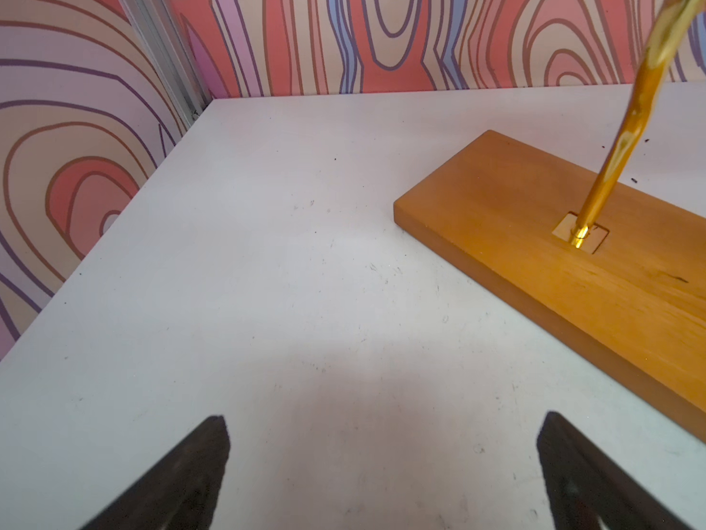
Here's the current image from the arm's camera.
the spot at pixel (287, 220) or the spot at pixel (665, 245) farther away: spot at pixel (287, 220)
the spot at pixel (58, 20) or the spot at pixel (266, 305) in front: spot at pixel (266, 305)
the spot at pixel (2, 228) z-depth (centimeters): 27
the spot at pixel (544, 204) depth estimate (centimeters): 21
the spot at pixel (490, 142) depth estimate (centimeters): 26
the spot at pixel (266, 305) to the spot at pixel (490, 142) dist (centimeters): 21
